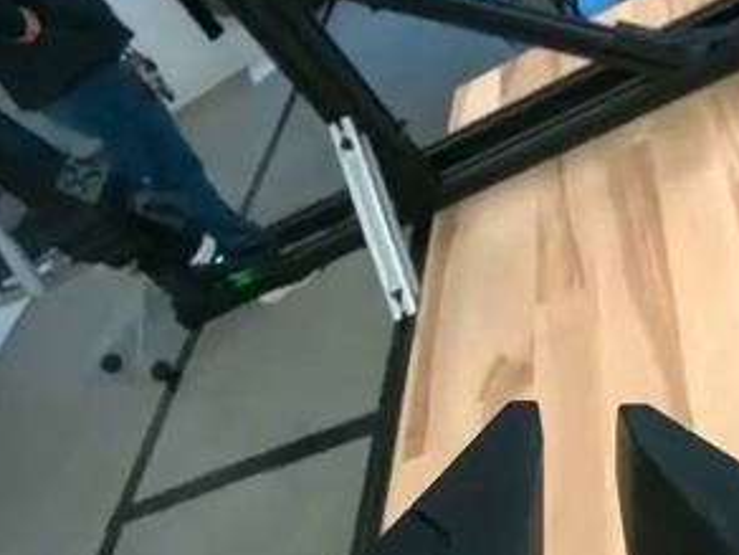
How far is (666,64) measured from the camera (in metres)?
0.547

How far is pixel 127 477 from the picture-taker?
255.0 centimetres

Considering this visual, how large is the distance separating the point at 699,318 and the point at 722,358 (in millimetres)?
33

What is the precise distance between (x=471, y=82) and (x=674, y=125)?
0.922ft

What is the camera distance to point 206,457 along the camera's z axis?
233.7cm

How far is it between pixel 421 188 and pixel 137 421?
7.491 ft

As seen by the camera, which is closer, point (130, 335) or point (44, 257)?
point (44, 257)

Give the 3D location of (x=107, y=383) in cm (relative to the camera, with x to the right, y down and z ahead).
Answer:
(-89.6, 37.5, 310.2)

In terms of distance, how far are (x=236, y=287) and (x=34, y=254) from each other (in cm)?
212.9

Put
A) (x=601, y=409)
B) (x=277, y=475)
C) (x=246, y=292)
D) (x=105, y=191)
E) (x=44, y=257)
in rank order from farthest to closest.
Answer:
1. (x=44, y=257)
2. (x=277, y=475)
3. (x=246, y=292)
4. (x=105, y=191)
5. (x=601, y=409)

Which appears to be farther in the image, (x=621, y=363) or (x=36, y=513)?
(x=36, y=513)

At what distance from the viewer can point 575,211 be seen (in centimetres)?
54.9

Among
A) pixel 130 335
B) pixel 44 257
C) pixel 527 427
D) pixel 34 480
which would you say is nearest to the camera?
pixel 527 427

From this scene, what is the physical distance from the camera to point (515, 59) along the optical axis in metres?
0.762

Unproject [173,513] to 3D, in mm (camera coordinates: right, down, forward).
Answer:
(-495, 612, 2253)

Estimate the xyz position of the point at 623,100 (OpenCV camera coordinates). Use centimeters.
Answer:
(18.2, -12.7, 57.3)

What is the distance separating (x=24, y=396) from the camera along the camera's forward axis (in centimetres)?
352.6

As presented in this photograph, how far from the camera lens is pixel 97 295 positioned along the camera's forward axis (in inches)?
146.74

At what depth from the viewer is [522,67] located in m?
0.736

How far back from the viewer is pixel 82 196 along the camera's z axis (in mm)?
687

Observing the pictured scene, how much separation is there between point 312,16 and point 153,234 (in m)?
0.257

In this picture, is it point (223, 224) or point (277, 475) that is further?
point (277, 475)

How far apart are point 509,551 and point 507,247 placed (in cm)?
51.6
